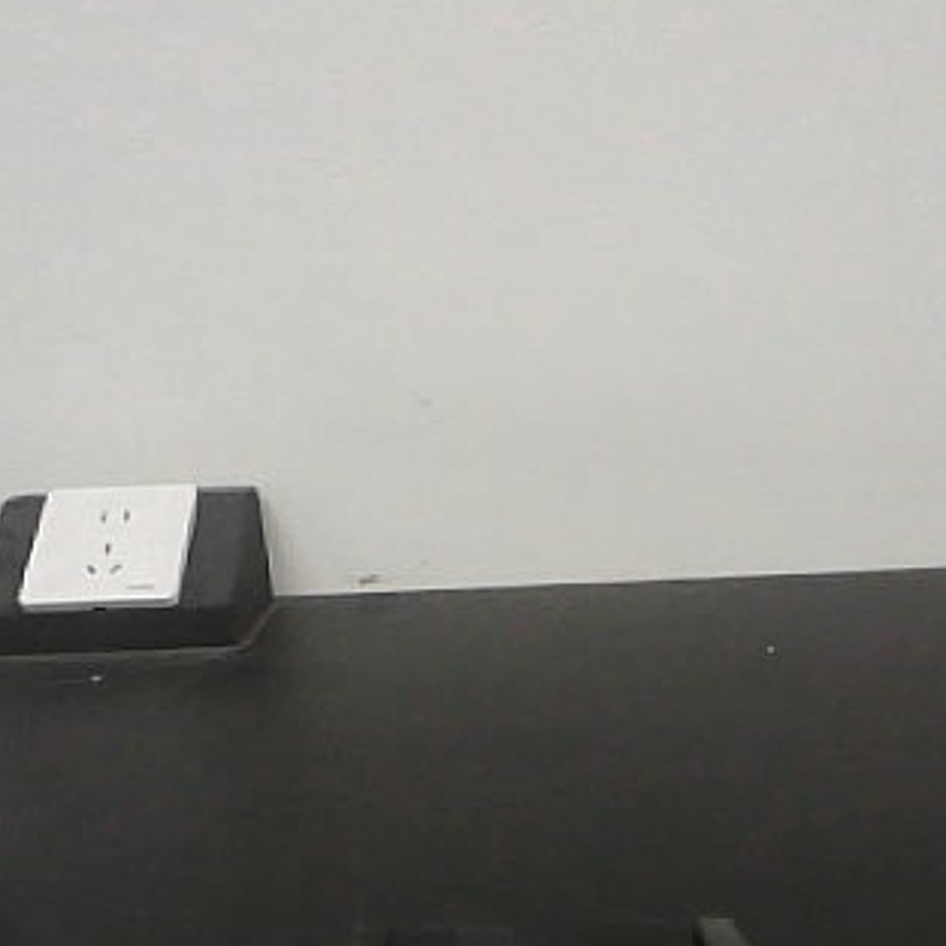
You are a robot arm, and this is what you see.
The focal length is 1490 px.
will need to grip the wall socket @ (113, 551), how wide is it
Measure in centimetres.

Close to 8.8 centimetres.

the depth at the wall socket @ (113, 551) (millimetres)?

Roughly 832 millimetres from the viewpoint.

